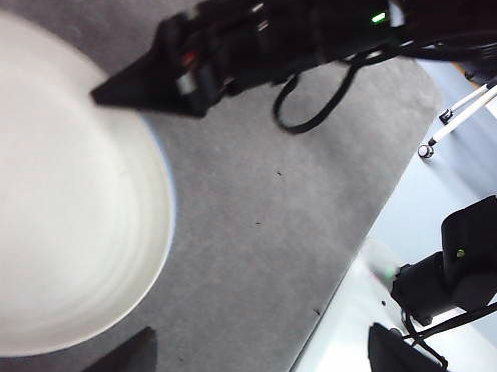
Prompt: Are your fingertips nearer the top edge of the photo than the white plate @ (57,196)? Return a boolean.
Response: false

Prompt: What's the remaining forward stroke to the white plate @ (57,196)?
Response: 18.5 centimetres

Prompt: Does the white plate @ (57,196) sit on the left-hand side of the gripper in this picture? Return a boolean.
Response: true

